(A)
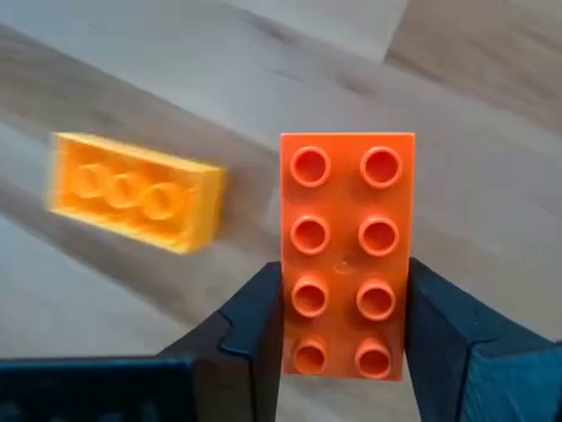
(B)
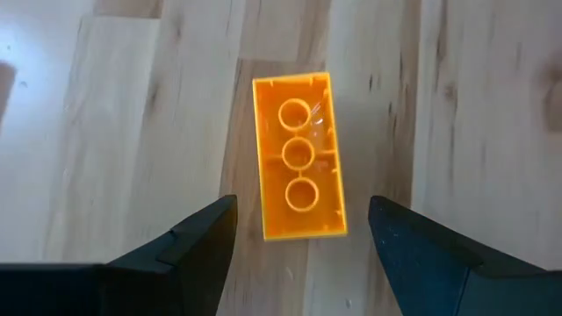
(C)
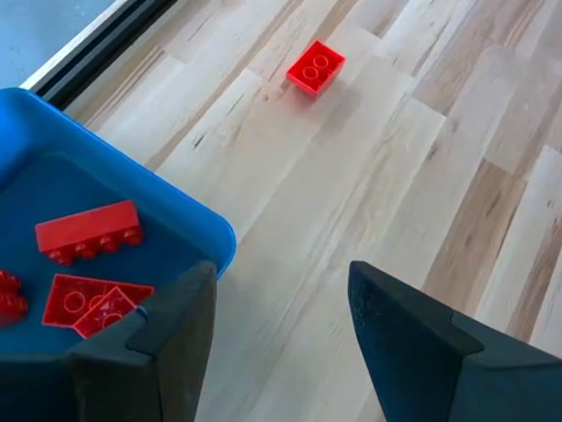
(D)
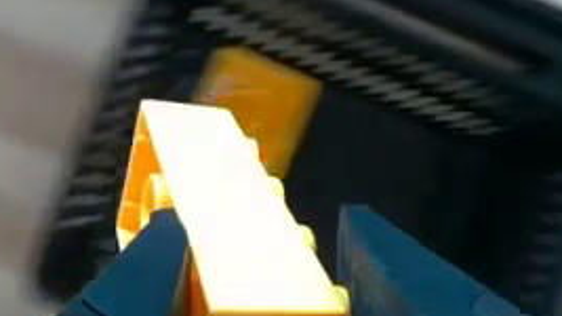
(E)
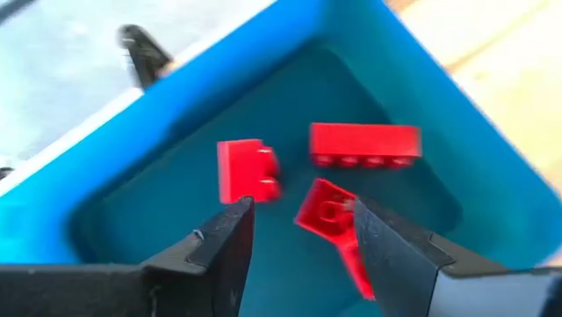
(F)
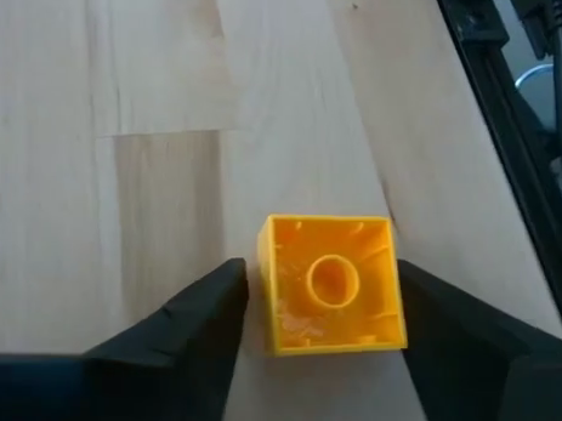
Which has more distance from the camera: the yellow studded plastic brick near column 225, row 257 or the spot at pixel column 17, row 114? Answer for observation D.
spot at pixel column 17, row 114
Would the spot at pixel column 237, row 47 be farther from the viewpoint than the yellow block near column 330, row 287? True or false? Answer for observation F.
true
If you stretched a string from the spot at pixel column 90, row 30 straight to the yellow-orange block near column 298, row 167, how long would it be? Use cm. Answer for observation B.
13.7
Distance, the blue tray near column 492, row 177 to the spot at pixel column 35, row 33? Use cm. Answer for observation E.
171.9
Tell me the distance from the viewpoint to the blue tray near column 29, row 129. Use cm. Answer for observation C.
26.0
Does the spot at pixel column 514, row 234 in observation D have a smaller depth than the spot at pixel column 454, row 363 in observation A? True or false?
false
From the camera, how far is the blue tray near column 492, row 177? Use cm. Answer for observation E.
15.9
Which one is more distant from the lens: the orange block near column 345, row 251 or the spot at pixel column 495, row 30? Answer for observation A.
spot at pixel column 495, row 30
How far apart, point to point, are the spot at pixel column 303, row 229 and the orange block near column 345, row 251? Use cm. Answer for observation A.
1.1
